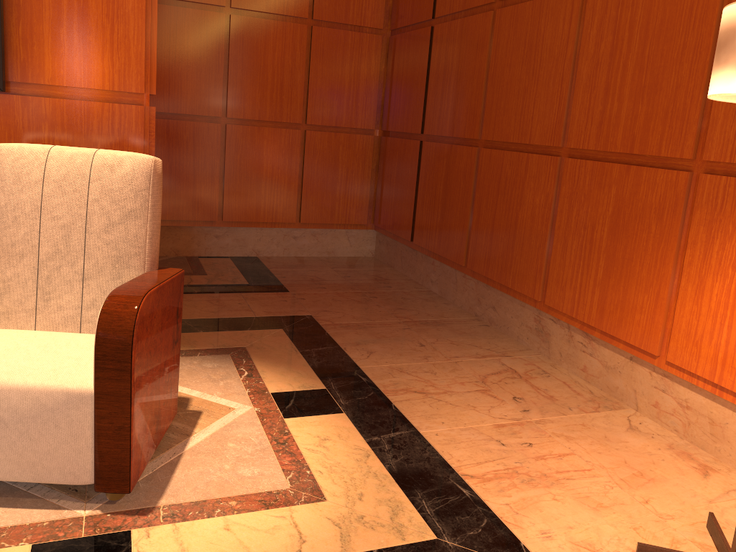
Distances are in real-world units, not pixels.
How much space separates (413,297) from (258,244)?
5.02 feet

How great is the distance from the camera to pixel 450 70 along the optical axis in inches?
167

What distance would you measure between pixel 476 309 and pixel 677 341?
159 cm

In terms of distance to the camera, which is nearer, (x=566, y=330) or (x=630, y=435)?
(x=630, y=435)

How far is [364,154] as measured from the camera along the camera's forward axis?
5311 millimetres

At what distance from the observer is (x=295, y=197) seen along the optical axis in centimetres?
518

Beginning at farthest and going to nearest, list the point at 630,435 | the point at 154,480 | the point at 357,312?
the point at 357,312, the point at 630,435, the point at 154,480

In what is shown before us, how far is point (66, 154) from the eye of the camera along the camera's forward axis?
82.5 inches

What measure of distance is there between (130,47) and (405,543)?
2086mm

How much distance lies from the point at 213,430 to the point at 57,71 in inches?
59.1

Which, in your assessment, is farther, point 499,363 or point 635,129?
point 499,363

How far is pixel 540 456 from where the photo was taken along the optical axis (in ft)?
7.54

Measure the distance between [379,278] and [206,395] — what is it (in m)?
2.39

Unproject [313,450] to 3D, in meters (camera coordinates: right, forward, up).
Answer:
(-0.19, 2.21, -0.69)

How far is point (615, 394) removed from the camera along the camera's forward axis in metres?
2.89

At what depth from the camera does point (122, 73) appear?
2553mm

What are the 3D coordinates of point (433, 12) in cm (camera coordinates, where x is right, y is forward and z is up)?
(46, 455, 170)

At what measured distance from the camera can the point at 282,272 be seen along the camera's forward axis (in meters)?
4.75

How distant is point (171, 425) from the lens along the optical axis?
230 centimetres

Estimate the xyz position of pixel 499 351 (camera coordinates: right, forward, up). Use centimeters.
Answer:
(70, 338, -54)

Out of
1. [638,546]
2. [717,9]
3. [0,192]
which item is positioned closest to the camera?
[638,546]

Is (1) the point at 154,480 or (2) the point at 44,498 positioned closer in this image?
(2) the point at 44,498

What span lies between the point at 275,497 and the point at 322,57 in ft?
12.6
